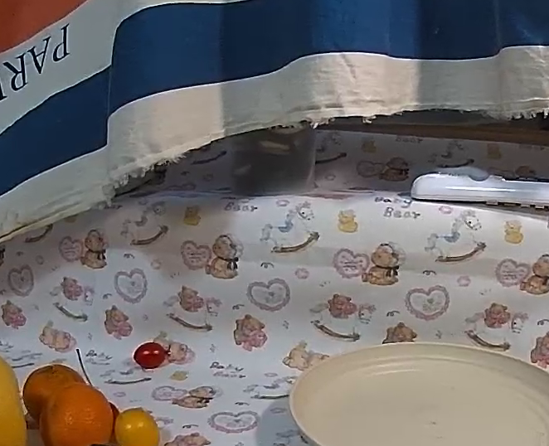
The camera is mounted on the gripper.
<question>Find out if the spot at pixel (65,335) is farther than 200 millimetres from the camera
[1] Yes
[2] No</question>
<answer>1</answer>
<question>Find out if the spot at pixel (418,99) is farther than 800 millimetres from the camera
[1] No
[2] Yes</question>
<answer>1</answer>
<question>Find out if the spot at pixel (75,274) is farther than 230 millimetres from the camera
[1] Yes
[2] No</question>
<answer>1</answer>
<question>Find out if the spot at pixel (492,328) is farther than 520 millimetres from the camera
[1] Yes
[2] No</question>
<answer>2</answer>
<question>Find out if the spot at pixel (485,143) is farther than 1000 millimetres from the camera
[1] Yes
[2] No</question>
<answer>2</answer>
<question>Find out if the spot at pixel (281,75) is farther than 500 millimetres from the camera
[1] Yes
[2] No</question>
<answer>2</answer>
